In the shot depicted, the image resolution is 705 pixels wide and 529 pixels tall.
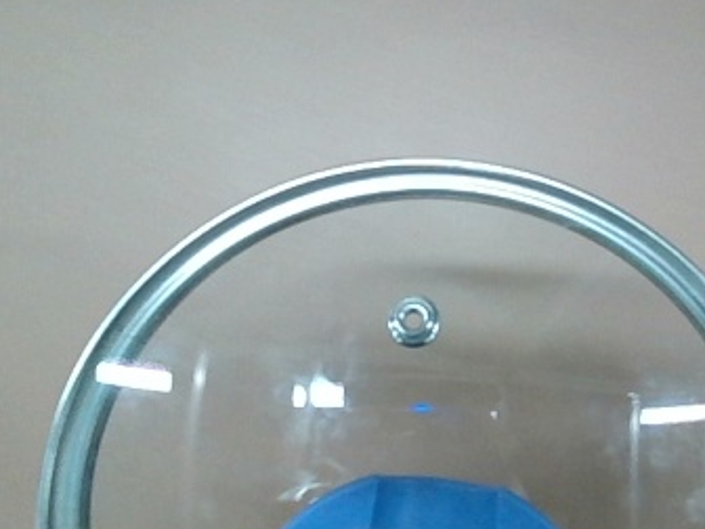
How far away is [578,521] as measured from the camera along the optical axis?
1.035ft

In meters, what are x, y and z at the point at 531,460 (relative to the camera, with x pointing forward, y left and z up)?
(0.317, -0.072, -0.079)

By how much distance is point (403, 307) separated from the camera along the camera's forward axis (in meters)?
0.29

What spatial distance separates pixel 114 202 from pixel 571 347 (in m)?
0.21

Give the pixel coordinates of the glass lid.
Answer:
[422,286]

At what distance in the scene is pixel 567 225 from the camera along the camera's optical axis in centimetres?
17.8

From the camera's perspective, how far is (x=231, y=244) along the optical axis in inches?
7.33

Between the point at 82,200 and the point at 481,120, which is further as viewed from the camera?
the point at 82,200

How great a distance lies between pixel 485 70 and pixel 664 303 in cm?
12.8

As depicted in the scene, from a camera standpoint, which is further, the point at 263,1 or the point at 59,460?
the point at 263,1

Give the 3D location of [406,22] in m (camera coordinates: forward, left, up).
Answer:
(0.355, -0.024, 0.103)

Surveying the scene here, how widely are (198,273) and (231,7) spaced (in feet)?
0.69

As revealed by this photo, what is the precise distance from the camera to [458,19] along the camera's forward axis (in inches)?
13.86

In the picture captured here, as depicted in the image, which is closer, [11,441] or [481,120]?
[481,120]

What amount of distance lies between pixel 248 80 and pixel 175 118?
3.6 cm

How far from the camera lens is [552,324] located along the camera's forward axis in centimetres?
31.5

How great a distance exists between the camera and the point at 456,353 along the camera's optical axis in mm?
306

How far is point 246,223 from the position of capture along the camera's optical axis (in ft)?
0.61
